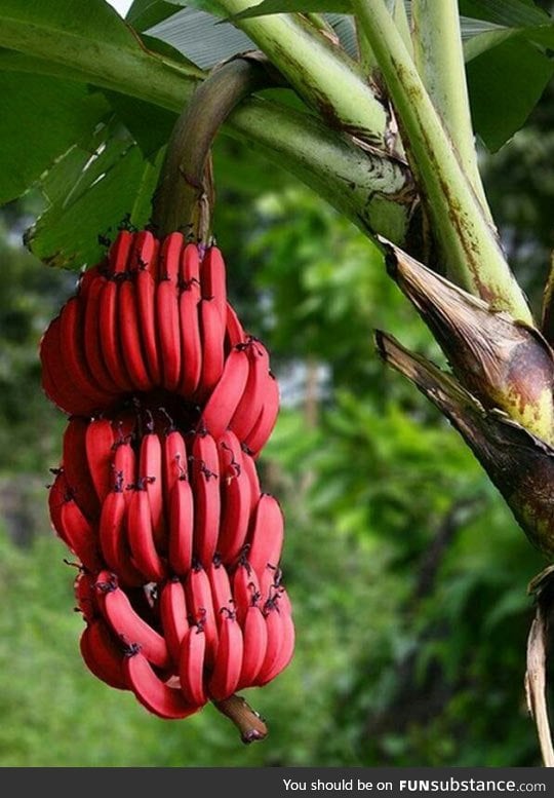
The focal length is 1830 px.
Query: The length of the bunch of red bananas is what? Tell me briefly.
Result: At full length, the bunch of red bananas measures close to 1.7 ft.
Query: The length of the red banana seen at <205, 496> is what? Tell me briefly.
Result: At full length, the red banana seen at <205, 496> measures close to 0.5 ft.
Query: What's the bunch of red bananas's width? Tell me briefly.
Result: The span of the bunch of red bananas from edge to edge is 0.7 ft.
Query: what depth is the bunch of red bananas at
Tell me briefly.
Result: Along the camera's viewing axis, the bunch of red bananas is 6.6 ft out.
